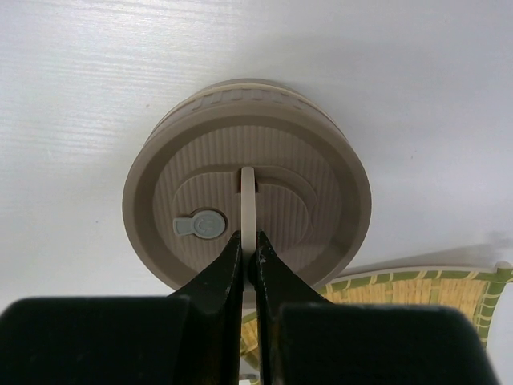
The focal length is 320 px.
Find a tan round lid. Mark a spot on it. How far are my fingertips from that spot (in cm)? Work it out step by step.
Where the fingertips would meet: at (248, 237), depth ≈ 14.9 cm
Tan round lid: at (257, 124), depth ≈ 12.8 cm
Forward = object depth - fingertip depth = 12.8 - 14.9 = -2.1 cm
Right of the fingertips ≈ 0.4 cm
Down from the fingertips ≈ -4.9 cm
Straight-line distance = √(forward² + right² + down²) = √((-2.1)² + 0.4² + (-4.9)²) = 5.3 cm
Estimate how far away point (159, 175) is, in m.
0.143
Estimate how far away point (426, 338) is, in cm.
3.2
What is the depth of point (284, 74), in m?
0.178
